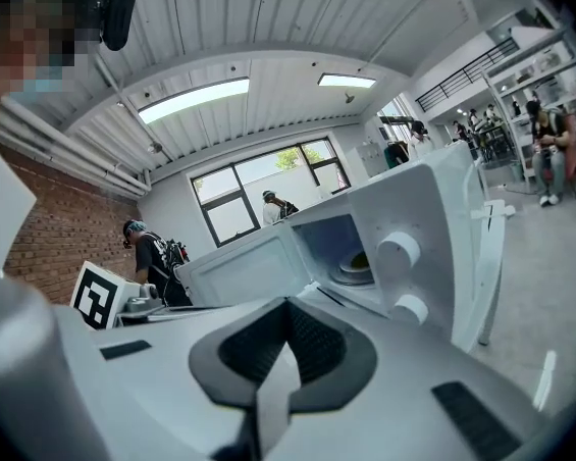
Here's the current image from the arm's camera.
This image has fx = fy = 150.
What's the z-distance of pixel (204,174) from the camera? Depth: 250.6 cm.
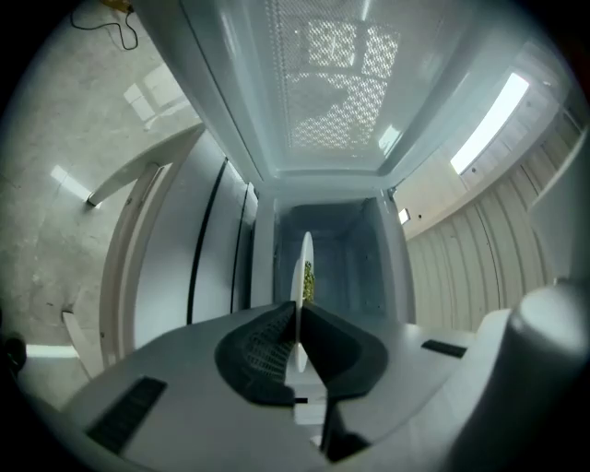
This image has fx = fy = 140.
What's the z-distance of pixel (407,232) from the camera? Depth: 191.3 cm.
